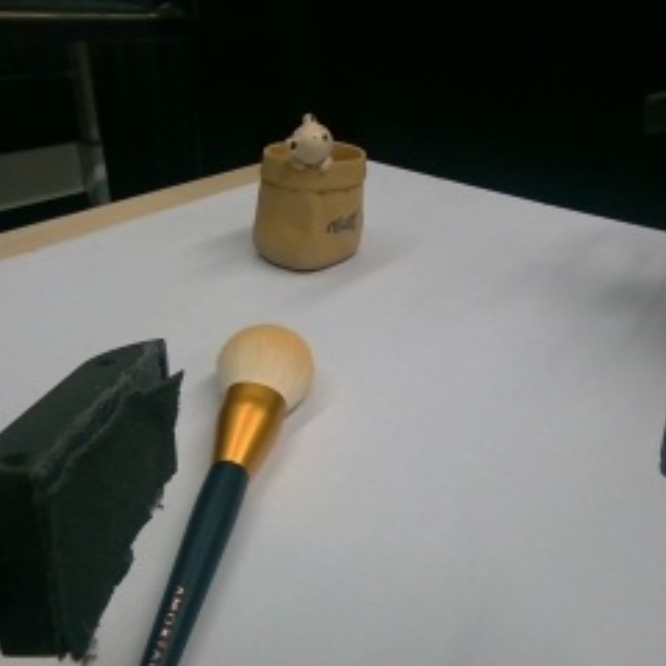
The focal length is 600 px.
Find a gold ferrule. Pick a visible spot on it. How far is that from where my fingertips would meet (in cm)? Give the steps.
Where the fingertips would meet: pixel (417, 373), depth: about 11.4 cm
Gold ferrule: pixel (253, 409), depth: about 26.5 cm
Forward = object depth - fingertip depth = 26.5 - 11.4 = 15.1 cm
Right of the fingertips: about -5.9 cm
Down from the fingertips: about 2.6 cm
Total distance = sqrt(forward^2 + right^2 + down^2) = sqrt(15.1^2 + (-5.9)^2 + 2.6^2) = 16.4 cm
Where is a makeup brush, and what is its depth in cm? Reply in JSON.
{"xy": [265, 359], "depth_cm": 28.4}
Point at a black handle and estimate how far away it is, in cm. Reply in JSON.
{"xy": [220, 495], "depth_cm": 22.8}
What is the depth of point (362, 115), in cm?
140.7
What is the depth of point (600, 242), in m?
0.535
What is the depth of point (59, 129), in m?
1.719
